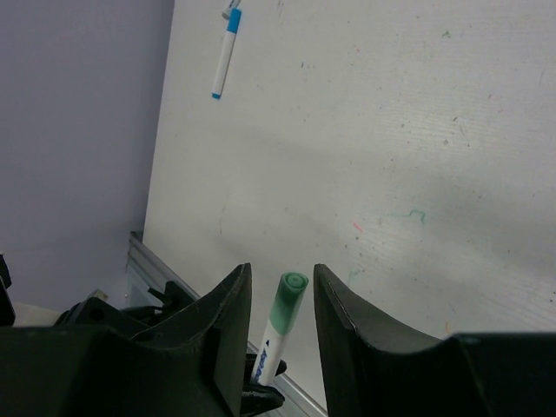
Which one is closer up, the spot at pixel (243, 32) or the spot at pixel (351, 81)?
the spot at pixel (351, 81)
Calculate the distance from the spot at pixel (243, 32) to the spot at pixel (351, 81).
8.2 inches
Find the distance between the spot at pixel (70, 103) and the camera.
22.8 inches
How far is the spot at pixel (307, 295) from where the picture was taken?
14.8 inches
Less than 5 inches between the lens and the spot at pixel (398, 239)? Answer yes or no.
no
